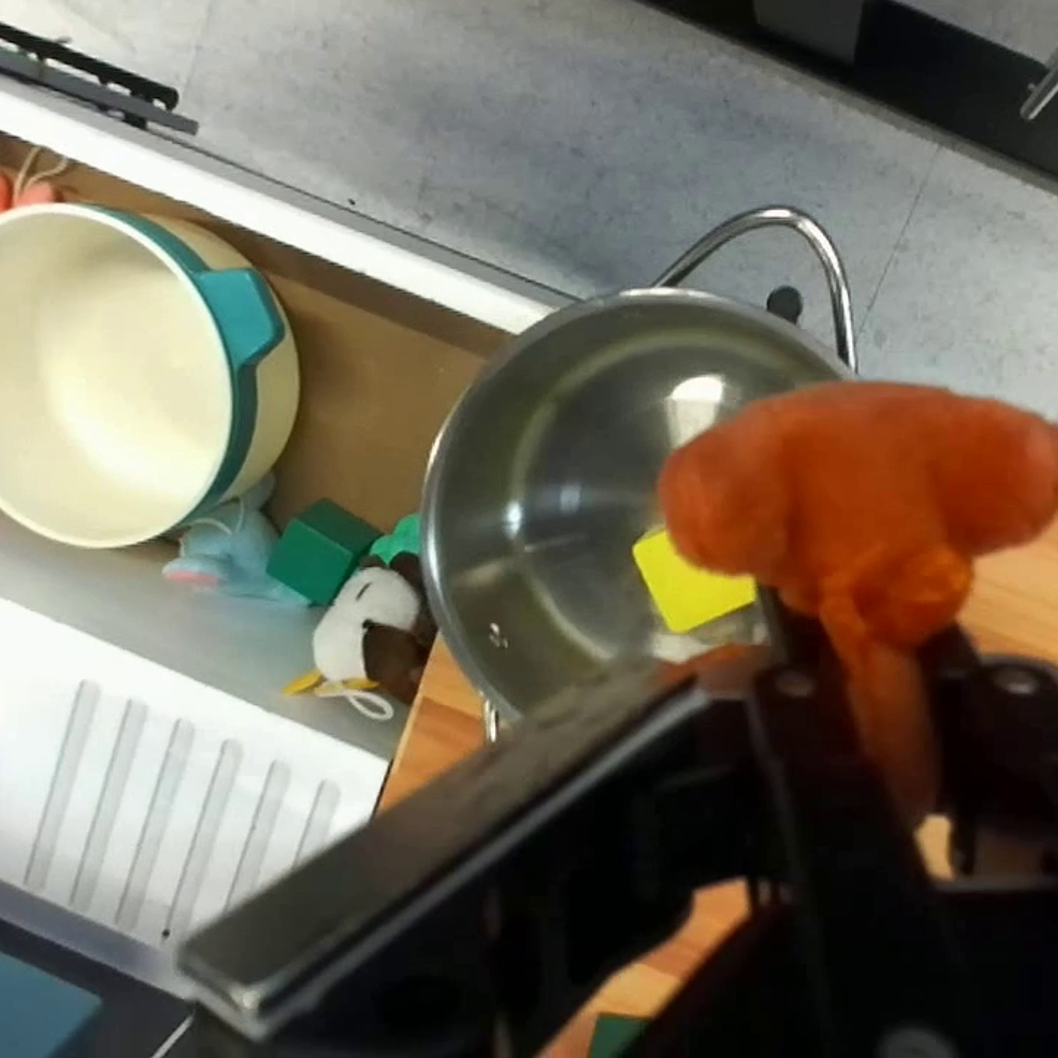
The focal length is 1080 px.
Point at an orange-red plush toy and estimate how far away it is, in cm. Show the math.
Pixel: (873, 472)
Edges: (659, 486), (959, 614)
Size in pixels = √((959 − 659)² + (614 − 486)²) = 326 px
True size ≈ 4.5 cm
Depth = focal length × true size ÷ size in pixels = 1080 × 4.5 ÷ 326 = 14.9 cm
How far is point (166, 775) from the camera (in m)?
0.38
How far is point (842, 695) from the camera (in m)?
0.13
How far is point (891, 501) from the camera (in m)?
0.14
